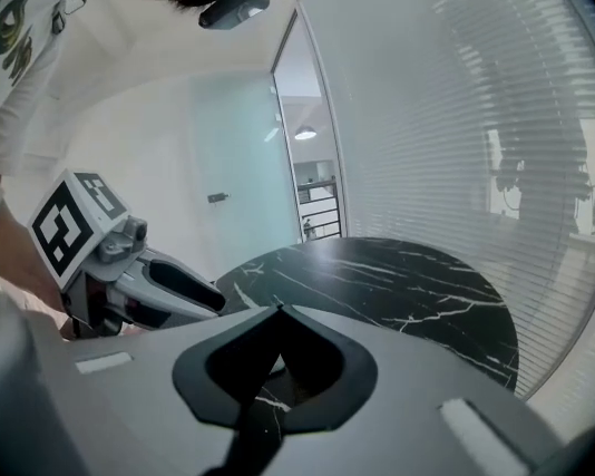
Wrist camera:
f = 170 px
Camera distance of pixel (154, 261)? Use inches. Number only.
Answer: 5.7
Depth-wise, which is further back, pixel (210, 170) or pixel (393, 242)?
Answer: pixel (210, 170)
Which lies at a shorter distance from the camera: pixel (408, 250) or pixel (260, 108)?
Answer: pixel (408, 250)
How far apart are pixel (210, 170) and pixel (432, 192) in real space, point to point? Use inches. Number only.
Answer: 70.4
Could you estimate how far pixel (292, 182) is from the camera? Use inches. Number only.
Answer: 71.4
